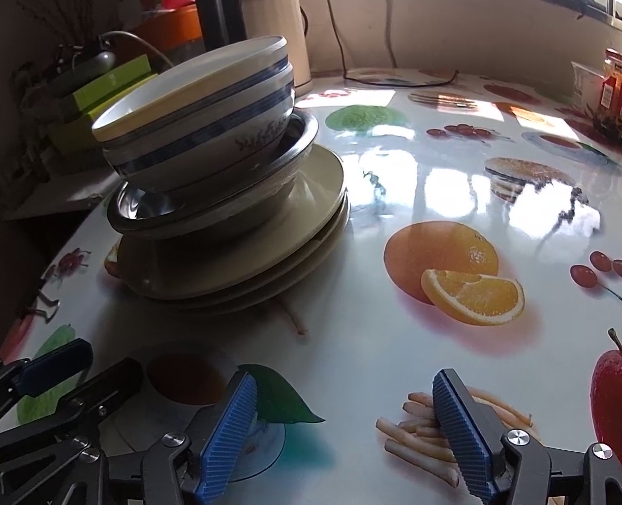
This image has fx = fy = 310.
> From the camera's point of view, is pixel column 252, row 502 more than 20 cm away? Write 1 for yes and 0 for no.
0
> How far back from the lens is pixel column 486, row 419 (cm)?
7.1 cm
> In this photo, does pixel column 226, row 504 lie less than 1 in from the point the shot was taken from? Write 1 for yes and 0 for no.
0
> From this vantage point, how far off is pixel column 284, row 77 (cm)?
12.7 cm
